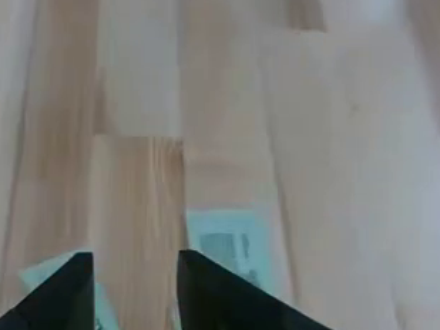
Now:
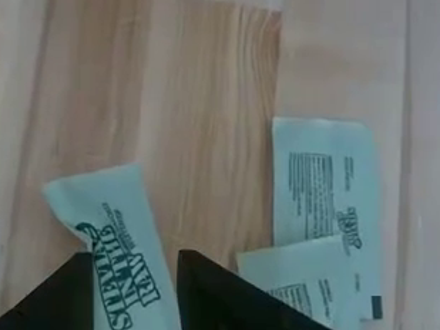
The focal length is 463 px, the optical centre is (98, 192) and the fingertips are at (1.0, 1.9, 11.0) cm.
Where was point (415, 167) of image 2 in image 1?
[293, 237]
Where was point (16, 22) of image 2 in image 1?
out of view
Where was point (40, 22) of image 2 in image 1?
[13, 159]
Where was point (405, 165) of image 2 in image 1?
[286, 236]
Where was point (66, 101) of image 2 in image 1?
[33, 213]
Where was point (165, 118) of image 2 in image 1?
[107, 220]
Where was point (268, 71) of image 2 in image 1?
[177, 181]
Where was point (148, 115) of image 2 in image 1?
[94, 219]
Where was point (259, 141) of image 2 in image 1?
[177, 229]
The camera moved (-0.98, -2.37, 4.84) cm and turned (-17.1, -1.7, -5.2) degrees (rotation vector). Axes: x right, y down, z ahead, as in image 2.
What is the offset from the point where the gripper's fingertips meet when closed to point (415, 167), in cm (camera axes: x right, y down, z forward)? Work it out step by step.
In image 1: (293, 237)
Lens distortion: small
Corrected for the turn = (293, 237) rotated by (17.1, 1.7, 5.2) degrees = (313, 116)
Shift in x = 313 - 415 = -102 px
Pixels from centre = 313 - 98 = 215 px
Depth = (focal length * move right - pixels from centre * move ahead) / shift = (463 * (-0.98) - 215 * 4.84) / (-102) = (-453.74 - 1040.6) / (-102) = -1494.34 / (-102) = 14.7 cm
Right of the camera = (x - centre x) * depth / focal length = (415 - 98) * 14.7 / 463 = 10.1 cm
Down from the camera = (y - centre y) * depth / focal length = (167 - 192) * 14.7 / 463 = -0.8 cm
From the fingertips = (right, down, depth) - fingertips = (10.1, -0.8, 14.7) - (1.0, 1.9, 11.0) = (9.1, -2.7, 3.7) cm
Between the fingers? no
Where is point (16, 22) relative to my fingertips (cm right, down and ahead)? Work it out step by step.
In image 1: out of view, so can't triangulate
Estimated depth: about 14.4 cm
Right of the camera = (x - centre x) * depth / focal length = (16 - 98) * 14.4 / 463 = -2.6 cm
Down from the camera = (y - centre y) * depth / focal length = (22 - 192) * 14.4 / 463 = -5.3 cm
From the fingertips = (right, down, depth) - fingertips = (-2.6, -5.3, 14.4) - (1.0, 1.9, 11.0) = (-3.6, -7.2, 3.4) cm
Between the fingers? no
